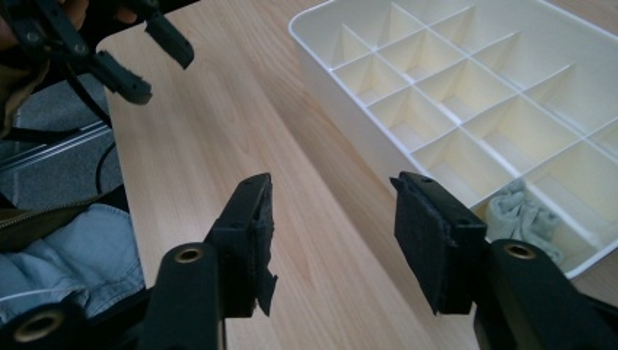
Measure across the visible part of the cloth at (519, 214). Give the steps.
Physical size ≈ 4.2 cm
Opposite edges: (489, 203), (554, 227)
Size in pixels = √((554 − 489)² + (227 − 203)²) = 69 px
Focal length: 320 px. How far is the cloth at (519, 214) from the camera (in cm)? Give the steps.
Distance = focal length × physical size / size in pixels = 320 × 4.2 / 69 = 19.5 cm
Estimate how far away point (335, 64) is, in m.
0.360
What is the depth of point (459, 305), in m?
0.076
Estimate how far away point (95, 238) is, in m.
0.363
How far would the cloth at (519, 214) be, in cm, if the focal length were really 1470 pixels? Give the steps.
Distance = focal length × physical size / size in pixels = 1470 × 4.2 / 69 = 89.5 cm
